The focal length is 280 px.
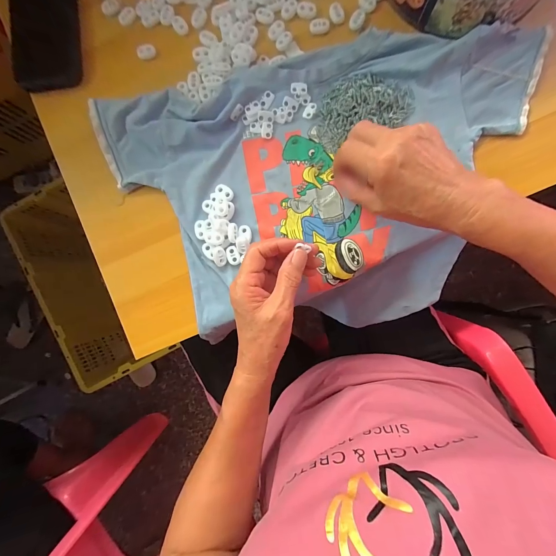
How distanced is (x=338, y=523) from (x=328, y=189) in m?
0.30

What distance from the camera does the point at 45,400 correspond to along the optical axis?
0.92m

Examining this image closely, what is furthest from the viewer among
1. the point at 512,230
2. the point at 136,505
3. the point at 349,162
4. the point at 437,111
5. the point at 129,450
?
the point at 136,505

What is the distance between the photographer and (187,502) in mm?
286

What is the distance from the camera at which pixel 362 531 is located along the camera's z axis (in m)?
0.17

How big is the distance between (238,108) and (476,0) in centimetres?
25.3

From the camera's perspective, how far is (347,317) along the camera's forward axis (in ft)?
1.29

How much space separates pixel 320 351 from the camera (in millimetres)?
518

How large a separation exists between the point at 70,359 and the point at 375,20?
0.83 metres

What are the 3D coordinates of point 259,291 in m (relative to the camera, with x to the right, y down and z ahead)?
(-0.017, 0.013, 0.265)

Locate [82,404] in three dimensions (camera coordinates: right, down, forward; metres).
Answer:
(-0.591, 0.383, 0.849)

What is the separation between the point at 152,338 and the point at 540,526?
354mm

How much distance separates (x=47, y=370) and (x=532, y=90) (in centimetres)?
130.1

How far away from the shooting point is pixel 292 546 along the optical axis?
0.570 ft

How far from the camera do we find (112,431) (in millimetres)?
867

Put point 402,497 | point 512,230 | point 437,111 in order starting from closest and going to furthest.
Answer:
1. point 402,497
2. point 512,230
3. point 437,111

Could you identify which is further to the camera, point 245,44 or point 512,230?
point 245,44

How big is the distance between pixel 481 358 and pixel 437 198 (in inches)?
10.45

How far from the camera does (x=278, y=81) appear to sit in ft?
1.03

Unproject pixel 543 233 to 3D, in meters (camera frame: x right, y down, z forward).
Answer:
(0.209, -0.035, 0.220)

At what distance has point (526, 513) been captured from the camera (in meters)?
0.15

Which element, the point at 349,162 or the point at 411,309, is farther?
the point at 411,309

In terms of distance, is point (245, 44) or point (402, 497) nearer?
point (402, 497)
